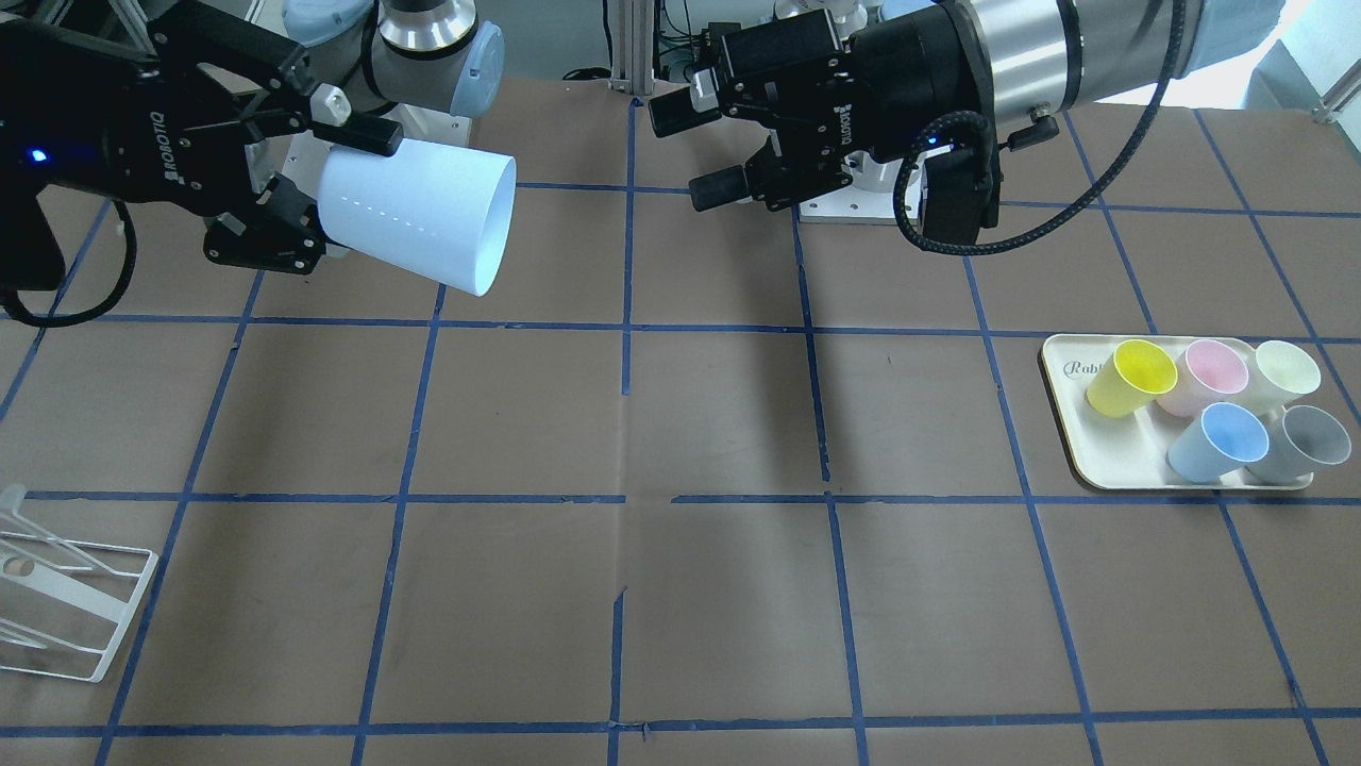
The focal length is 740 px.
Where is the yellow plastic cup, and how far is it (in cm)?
(1131, 377), 91.6 cm
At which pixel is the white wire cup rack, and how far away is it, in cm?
(64, 613), 75.1 cm
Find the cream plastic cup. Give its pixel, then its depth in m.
(1278, 375), 0.921 m
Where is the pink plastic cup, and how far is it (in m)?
(1208, 371), 0.918 m
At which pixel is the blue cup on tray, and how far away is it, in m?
(1225, 437), 0.872 m
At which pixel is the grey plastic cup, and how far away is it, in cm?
(1301, 440), 87.9 cm
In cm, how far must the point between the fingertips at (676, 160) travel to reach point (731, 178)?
5.1
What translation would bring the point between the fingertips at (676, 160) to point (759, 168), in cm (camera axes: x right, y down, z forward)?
5.4, -0.6, 3.7
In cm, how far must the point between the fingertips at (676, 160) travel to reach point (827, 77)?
10.3
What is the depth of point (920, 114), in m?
0.40
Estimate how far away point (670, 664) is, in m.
0.77
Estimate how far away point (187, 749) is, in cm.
70.2
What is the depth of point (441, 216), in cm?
36.2
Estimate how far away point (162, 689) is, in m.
0.73
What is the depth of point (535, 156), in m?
1.11
